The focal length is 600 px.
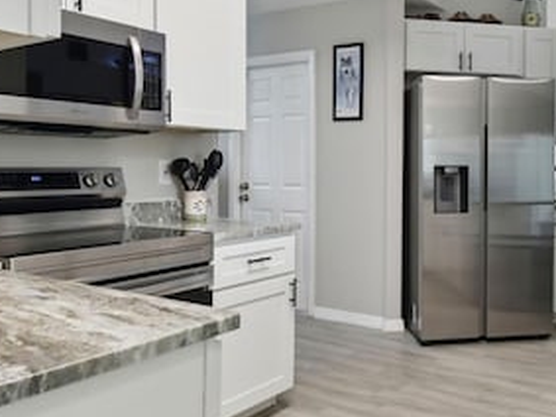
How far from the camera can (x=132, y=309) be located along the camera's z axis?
1.22m

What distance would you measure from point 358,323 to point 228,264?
2005 millimetres

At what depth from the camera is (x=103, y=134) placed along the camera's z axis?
109 inches

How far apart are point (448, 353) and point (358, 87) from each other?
186 cm

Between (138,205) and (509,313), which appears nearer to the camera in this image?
(138,205)

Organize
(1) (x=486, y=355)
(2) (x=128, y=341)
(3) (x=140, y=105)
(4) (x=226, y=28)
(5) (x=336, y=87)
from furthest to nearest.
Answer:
(5) (x=336, y=87)
(1) (x=486, y=355)
(4) (x=226, y=28)
(3) (x=140, y=105)
(2) (x=128, y=341)

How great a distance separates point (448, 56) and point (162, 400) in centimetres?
345

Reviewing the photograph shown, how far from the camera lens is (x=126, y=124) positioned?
2422mm

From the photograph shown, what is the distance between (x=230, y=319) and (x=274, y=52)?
377 cm

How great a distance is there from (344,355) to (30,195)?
6.67 feet

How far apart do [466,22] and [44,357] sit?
3701mm

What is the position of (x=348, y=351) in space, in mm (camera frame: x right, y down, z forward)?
(453, 861, 3782)

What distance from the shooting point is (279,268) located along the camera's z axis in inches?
111

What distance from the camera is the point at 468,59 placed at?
393cm

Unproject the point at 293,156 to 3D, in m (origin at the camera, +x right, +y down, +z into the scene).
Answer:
(0.14, -0.41, 4.67)

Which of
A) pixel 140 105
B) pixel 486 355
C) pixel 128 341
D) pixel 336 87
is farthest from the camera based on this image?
pixel 336 87

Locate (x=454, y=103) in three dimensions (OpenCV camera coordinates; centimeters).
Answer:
(114, -68, 372)

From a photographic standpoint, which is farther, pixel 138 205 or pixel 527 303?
pixel 527 303

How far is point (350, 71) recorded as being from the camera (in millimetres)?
4194

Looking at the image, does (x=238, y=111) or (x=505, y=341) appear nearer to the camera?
(x=238, y=111)

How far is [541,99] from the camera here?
12.3 ft

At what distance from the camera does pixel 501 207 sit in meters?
3.78

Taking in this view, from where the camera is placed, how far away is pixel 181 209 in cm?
313
